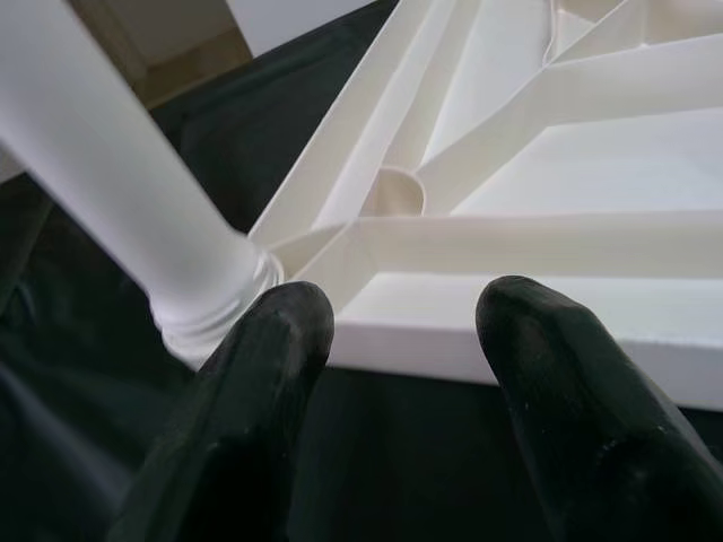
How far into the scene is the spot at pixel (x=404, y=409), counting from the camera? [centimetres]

14.6

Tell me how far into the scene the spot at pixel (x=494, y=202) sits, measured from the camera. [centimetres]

19.1

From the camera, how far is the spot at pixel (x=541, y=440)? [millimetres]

70

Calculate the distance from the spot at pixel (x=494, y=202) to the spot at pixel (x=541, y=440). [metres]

0.136

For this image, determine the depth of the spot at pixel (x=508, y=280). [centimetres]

9.5

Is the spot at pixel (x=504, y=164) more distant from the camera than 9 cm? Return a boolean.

True

